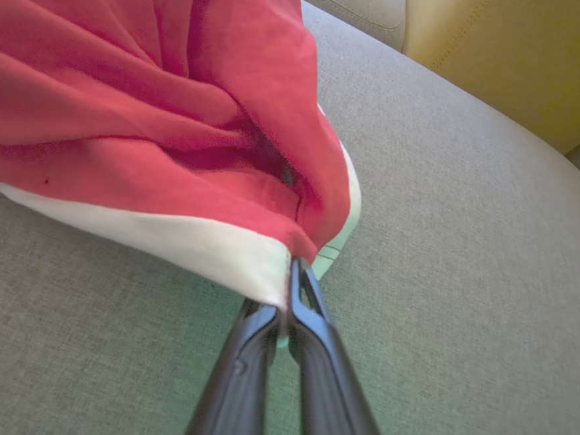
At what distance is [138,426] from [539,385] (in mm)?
236

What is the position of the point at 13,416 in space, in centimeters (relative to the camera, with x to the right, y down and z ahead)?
(-10.0, 7.1, 10.7)

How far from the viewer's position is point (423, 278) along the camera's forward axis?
0.684ft

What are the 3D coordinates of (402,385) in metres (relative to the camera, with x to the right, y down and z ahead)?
(0.058, 0.087, 0.165)

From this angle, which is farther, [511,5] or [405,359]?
[511,5]

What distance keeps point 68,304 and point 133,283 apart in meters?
0.026

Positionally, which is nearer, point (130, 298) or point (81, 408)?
point (81, 408)

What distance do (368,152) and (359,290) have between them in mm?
114

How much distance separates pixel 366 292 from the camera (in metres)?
0.184

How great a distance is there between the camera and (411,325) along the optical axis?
18.5cm

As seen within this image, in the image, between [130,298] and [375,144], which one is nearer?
[130,298]

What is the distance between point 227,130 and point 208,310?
0.269 ft

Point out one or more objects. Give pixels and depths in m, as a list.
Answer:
- yellow cushion (550, 40): 0.443 m

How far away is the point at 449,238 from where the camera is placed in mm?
240

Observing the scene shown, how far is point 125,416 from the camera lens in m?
0.118

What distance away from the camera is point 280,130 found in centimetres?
14.4

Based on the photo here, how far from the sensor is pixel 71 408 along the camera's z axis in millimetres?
114

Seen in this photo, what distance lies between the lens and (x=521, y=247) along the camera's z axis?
0.906ft
